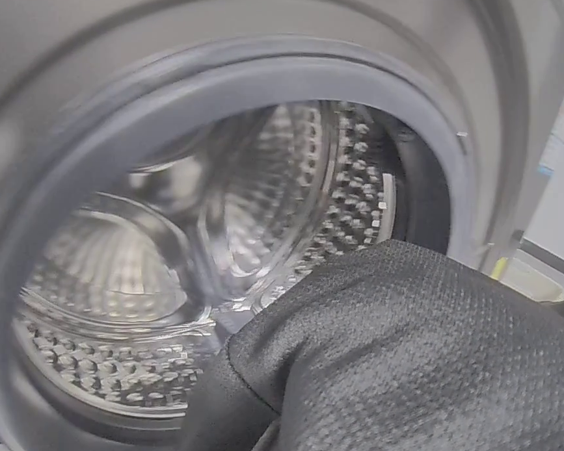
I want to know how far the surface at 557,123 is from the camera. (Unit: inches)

Around 9.5 inches.

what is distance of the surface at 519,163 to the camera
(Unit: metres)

0.236 metres or so.

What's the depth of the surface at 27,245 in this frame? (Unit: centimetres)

Somewhere near 9.5 centimetres.

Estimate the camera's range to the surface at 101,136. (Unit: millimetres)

93 millimetres, roughly.

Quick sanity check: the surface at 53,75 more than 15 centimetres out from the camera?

No.

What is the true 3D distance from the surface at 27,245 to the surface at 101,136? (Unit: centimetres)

Best guess: 4.3 centimetres.

